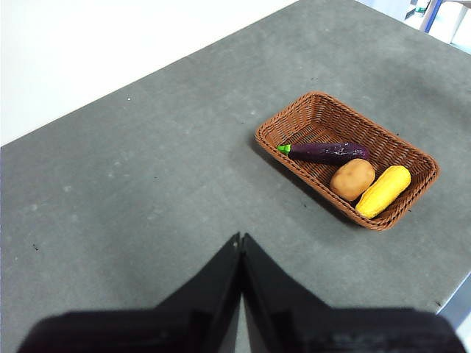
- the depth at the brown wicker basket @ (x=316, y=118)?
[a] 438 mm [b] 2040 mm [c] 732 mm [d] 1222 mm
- [c] 732 mm
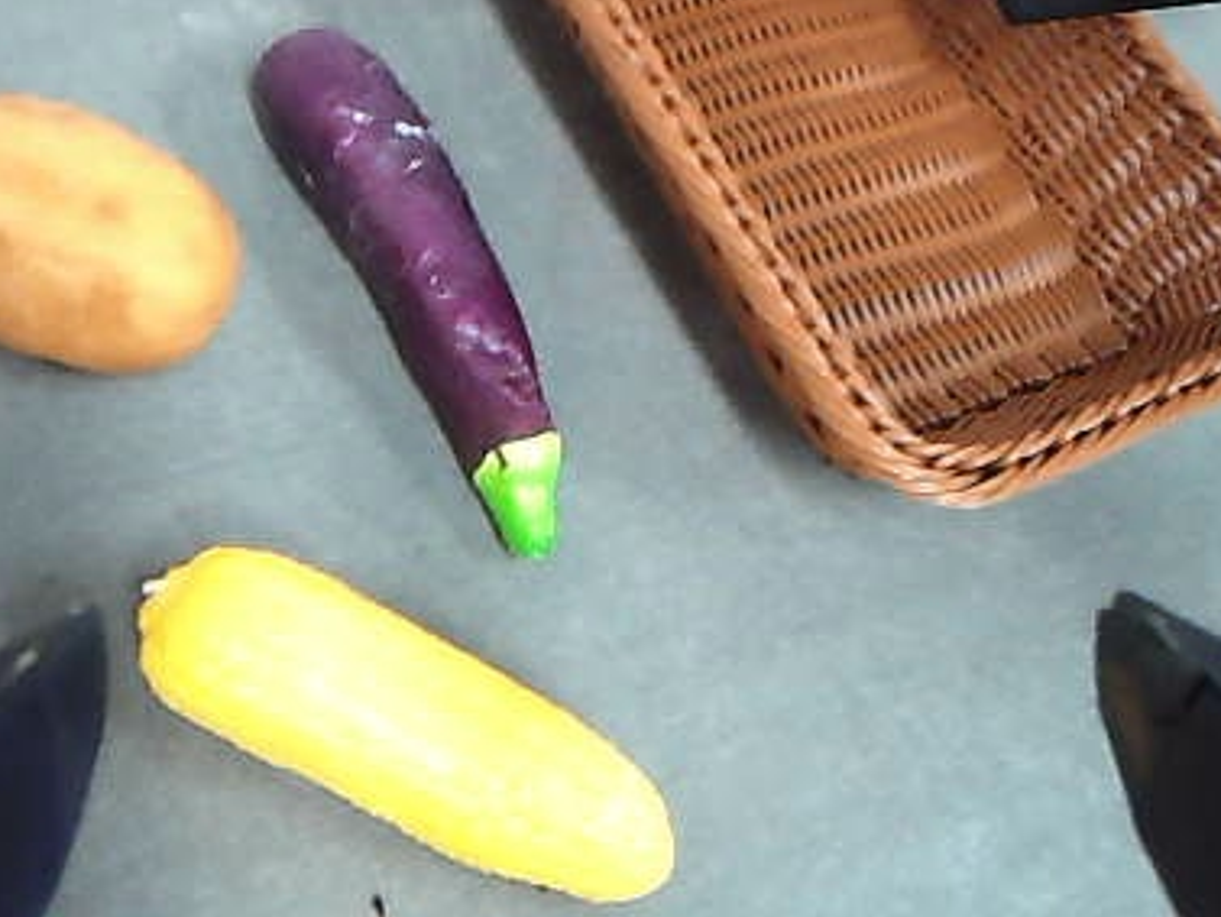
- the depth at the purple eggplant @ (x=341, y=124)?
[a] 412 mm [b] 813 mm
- [a] 412 mm
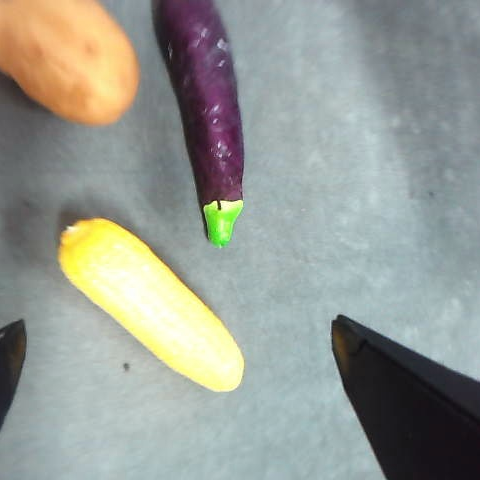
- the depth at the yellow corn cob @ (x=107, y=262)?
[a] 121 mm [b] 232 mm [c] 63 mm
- [b] 232 mm
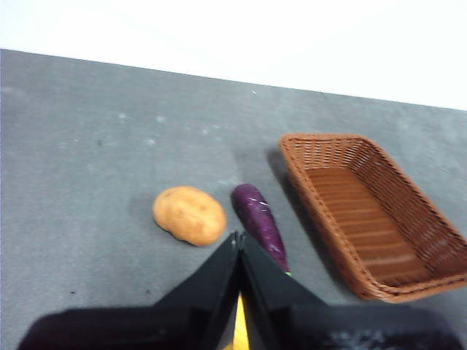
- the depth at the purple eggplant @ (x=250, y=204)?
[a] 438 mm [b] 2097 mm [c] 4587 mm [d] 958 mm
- [a] 438 mm
